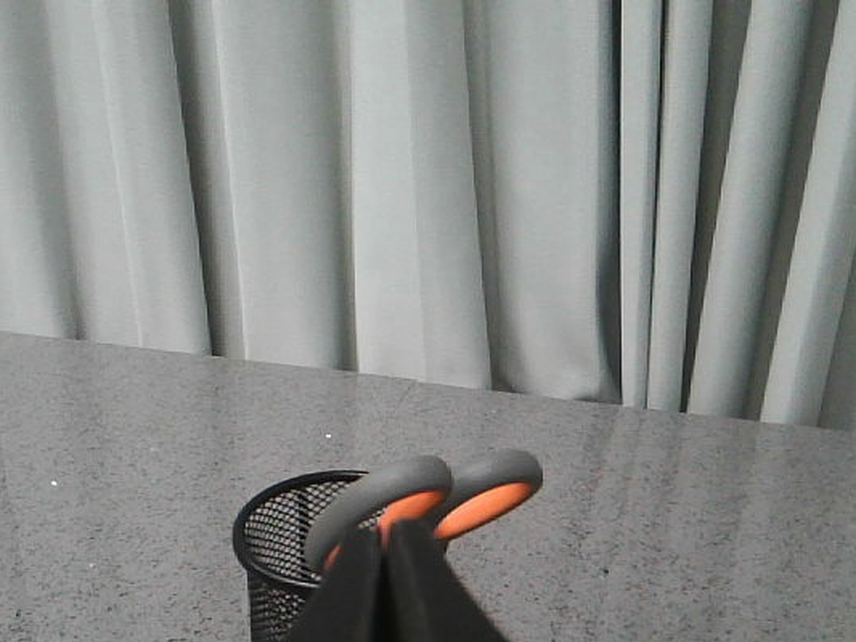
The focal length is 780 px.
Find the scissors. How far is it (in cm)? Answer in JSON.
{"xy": [455, 501], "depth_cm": 24.8}
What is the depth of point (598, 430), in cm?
63.1
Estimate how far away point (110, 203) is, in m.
0.767
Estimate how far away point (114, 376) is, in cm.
73.2
